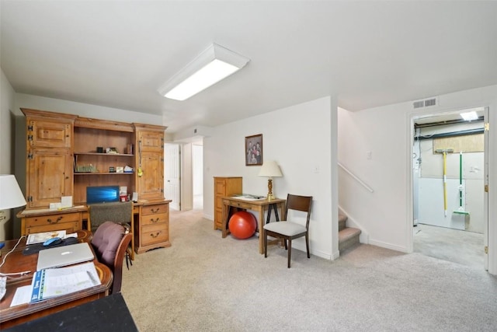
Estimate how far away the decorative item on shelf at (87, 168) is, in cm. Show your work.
Endpoints: (75, 168), (96, 168)
Physical span ≈ 31.0 cm
Span in the image = 96 − 75 = 21 px
Focal length ≈ 220 px
Distance from the camera = focal length × physical span / span in the image = 220 × 31.0 / 21 = 324.8 cm
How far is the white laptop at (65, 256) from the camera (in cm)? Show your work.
Endpoints: (37, 262), (92, 252)
Physical span ≈ 35.5 cm
Span in the image = √((92 − 37)² + (262 − 252)²) = 56 px
Distance from the camera = focal length × physical span / span in the image = 220 × 35.5 / 56 = 139.5 cm
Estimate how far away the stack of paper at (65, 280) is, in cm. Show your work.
Endpoints: (31, 288), (96, 270)
Physical span ≈ 33.2 cm
Span in the image = √((96 − 31)² + (288 − 270)²) = 67 px
Distance from the camera = focal length × physical span / span in the image = 220 × 33.2 / 67 = 109.0 cm
